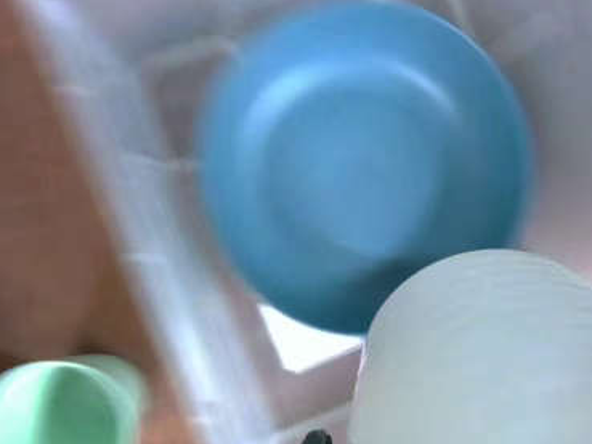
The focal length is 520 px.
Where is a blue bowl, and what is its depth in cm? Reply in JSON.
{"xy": [366, 143], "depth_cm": 35.9}
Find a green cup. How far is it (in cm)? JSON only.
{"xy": [60, 409], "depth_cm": 35.2}
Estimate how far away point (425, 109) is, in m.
0.350
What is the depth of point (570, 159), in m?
0.413
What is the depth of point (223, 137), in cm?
32.6
